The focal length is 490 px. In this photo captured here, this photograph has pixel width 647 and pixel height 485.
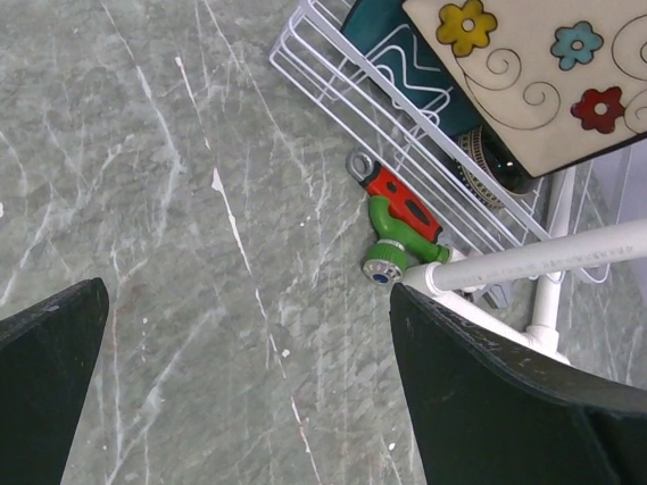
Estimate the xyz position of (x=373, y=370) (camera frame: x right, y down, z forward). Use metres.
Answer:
(0.047, 0.124, 0.484)

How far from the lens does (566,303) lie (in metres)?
0.672

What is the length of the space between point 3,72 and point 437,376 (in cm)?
39.5

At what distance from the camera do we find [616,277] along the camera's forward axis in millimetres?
749

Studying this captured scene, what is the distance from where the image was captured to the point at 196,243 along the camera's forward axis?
410 mm

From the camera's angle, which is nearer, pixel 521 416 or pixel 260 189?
pixel 521 416

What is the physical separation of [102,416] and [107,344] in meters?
0.051

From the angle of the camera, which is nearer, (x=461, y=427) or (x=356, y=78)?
(x=461, y=427)

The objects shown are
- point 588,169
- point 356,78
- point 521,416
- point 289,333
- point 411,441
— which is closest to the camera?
point 521,416

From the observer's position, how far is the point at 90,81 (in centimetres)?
38.7

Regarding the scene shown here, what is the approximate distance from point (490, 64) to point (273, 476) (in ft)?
1.296

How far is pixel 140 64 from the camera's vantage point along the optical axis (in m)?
0.415

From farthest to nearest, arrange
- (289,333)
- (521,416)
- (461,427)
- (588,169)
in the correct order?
(588,169)
(289,333)
(461,427)
(521,416)

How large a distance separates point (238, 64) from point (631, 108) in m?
0.338

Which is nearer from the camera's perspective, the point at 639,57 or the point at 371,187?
the point at 639,57

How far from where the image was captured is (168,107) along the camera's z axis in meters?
0.421

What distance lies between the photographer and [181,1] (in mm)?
451

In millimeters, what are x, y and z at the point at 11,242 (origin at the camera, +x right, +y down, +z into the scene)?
(-226, 0, 331)

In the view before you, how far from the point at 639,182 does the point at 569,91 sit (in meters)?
0.412

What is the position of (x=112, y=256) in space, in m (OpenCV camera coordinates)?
(-0.166, 0.011, 0.369)

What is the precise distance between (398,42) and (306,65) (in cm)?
9.6

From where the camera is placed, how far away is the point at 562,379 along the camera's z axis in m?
0.083

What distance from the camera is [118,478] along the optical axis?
34.1 cm
